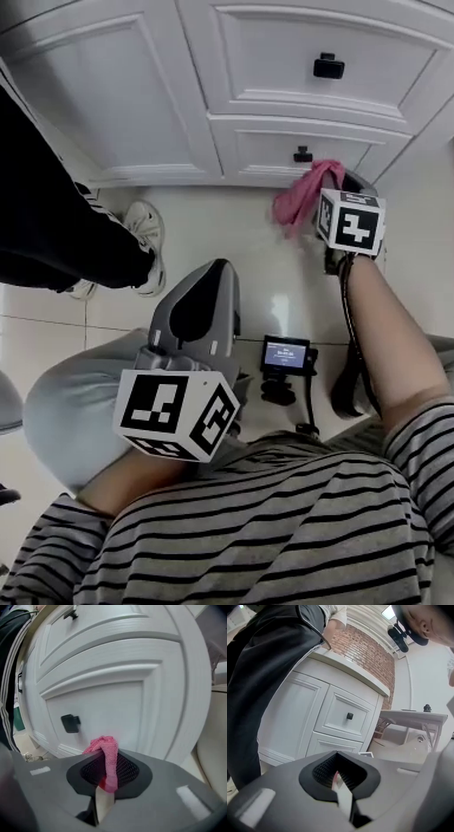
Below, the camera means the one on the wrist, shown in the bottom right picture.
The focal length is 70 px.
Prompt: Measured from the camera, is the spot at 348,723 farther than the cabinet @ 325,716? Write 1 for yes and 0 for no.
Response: 1

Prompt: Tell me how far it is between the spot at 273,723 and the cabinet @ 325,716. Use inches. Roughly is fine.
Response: 9 inches

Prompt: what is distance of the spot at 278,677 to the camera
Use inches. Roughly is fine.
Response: 5 inches

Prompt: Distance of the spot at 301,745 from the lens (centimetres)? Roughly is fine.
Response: 27 centimetres

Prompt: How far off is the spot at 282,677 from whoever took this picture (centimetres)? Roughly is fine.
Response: 13 centimetres

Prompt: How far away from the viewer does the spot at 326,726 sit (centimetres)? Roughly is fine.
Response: 30 centimetres

